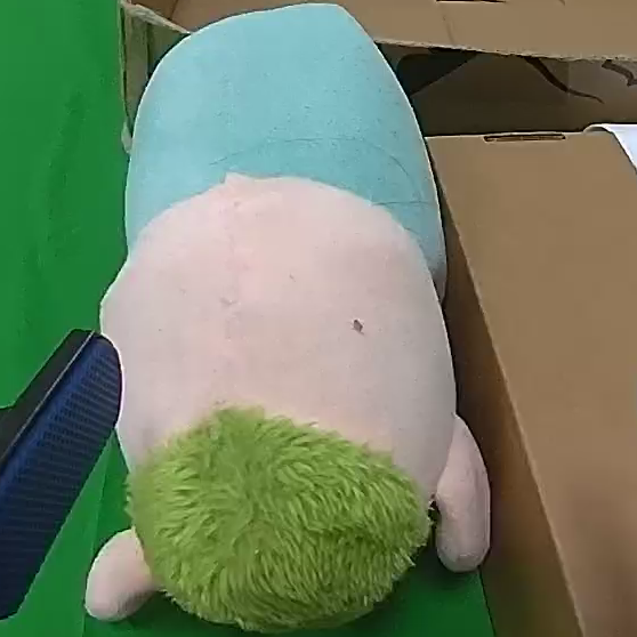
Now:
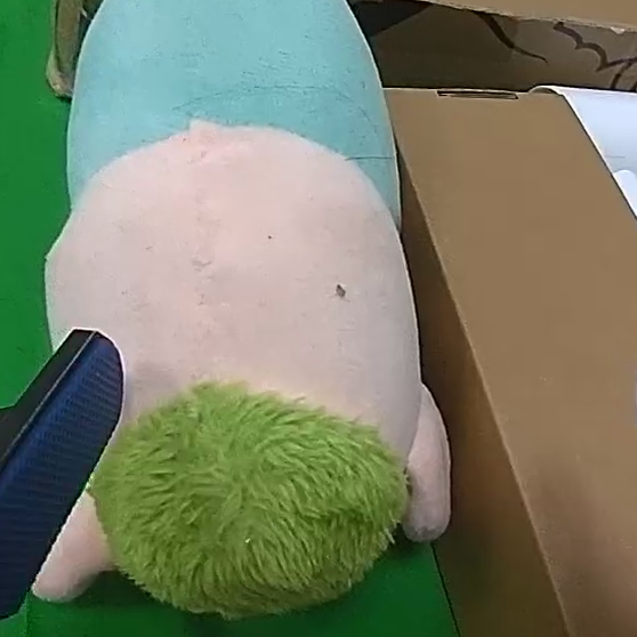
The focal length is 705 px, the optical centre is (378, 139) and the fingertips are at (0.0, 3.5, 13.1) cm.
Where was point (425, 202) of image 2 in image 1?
[467, 245]
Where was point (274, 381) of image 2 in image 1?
[289, 407]
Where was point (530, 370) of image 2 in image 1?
[564, 401]
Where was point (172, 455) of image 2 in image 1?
[194, 473]
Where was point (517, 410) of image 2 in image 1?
[549, 437]
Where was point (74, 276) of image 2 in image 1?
[120, 319]
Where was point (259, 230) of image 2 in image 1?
[282, 270]
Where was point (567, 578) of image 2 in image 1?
[593, 598]
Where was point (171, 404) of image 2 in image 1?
[196, 428]
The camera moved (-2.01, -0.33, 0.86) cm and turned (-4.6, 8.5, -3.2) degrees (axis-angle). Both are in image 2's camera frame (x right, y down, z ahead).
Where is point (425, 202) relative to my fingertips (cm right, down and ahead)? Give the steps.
Match in image 1: (467, 245)
Lens distortion: small
With the camera's turn undone = (467, 245) rotated by (4.6, -8.5, 3.2) degrees = (357, 189)
Disparity in x = 357 - 425 = -68 px
Pixels from centre = 357 - 378 = -21 px
Depth = (focal length * move right - pixels from centre * move ahead) / disparity = (705 * (-2.01) - (-21) * 0.86) / (-68) = (-1417.05 - (-18.06)) / (-68) = -1398.99 / (-68) = 20.6 cm
Right of the camera = (x - centre x) * depth / focal length = (425 - 378) * 20.6 / 705 = 1.4 cm
Down from the camera = (y - centre y) * depth / focal length = (202 - 139) * 20.6 / 705 = 1.8 cm
Offset = (right, down, depth) - fingertips = (1.4, 1.8, 20.6) - (0.0, 3.5, 13.1) = (1.4, -1.7, 7.5) cm
Is that point where the fingertips would close? no
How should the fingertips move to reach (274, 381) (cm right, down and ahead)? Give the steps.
Match in image 1: (289, 407)
Lens distortion: large, but it has little effect on this depth
With the camera's turn undone = (289, 407) rotated by (4.6, -8.5, 3.2) degrees = (170, 343)
Disparity in x = 170 - 274 = -104 px
Pixels from centre = 170 - 378 = -208 px
Depth = (focal length * move right - pixels from centre * move ahead) / disparity = (705 * (-2.01) - (-208) * 0.86) / (-104) = (-1417.05 - (-178.88)) / (-104) = -1238.17 / (-104) = 11.9 cm
Right of the camera ≈ -1.8 cm
Down from the camera ≈ 4.3 cm
Offset = (right, down, depth) - fingertips = (-1.8, 4.3, 11.9) - (0.0, 3.5, 13.1) = (-1.8, 0.8, -1.2) cm
Is that point where the fingertips would close? yes
